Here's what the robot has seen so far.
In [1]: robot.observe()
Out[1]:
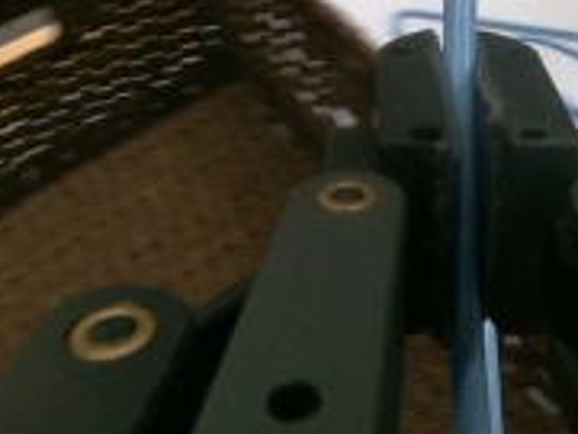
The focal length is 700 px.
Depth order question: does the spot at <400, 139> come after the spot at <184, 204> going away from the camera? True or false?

false

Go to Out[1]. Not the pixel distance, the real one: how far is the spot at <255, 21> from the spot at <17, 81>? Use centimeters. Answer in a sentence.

That's roughly 12.3 centimetres.

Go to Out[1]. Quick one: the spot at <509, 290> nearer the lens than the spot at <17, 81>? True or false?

true

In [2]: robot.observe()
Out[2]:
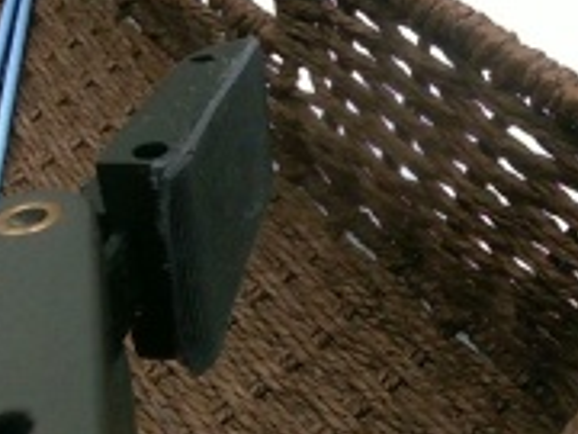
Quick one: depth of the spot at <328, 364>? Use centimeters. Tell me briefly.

Estimated at 22.5 centimetres.

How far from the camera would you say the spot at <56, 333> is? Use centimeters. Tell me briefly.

Roughly 6.5 centimetres.

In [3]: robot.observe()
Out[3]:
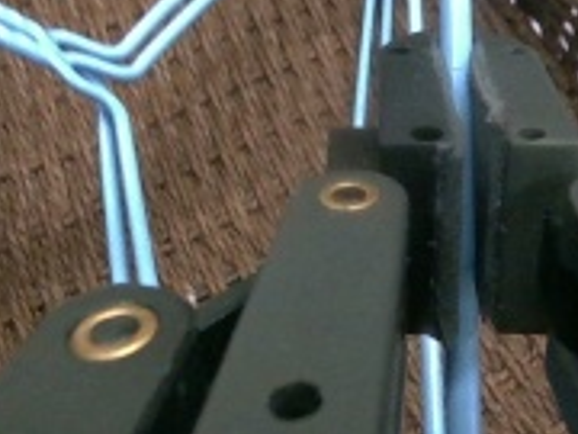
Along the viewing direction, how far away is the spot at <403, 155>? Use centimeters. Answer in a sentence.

It's 8.6 centimetres away.

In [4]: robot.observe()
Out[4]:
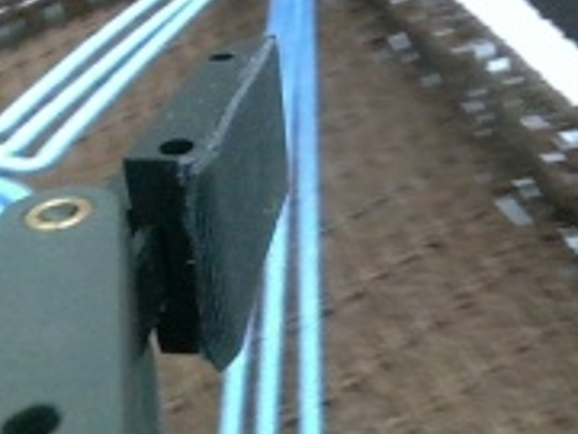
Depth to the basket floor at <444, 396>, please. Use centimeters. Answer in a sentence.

The depth is 24.2 centimetres.

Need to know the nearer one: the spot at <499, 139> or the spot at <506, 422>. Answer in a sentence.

That's the spot at <506, 422>.

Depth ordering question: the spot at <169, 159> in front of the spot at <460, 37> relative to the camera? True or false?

true

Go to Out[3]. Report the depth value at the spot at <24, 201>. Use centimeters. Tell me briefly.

Looks like 26.7 centimetres.

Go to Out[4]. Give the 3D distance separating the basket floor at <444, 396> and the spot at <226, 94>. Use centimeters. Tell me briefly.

approx 17.8 centimetres

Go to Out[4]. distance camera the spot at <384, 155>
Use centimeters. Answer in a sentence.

It's about 29.7 centimetres away.

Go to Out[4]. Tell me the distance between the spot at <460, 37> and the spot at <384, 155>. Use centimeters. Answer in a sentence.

I'd say 6.1 centimetres.

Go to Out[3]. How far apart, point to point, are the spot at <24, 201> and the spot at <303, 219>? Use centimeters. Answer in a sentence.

I get 21.3 centimetres.

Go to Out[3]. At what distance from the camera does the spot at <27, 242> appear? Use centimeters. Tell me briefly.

About 26.0 centimetres from the camera.

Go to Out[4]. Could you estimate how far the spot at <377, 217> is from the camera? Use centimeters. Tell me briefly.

Around 28.2 centimetres.

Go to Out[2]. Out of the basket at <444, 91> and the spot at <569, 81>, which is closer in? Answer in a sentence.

The nearer one is the spot at <569, 81>.

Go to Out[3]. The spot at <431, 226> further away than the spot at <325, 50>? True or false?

false

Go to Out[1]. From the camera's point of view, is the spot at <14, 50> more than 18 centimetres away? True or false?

true

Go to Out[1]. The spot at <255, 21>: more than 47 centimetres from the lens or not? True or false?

false

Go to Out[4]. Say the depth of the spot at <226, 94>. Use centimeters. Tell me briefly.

9.5 centimetres or so.

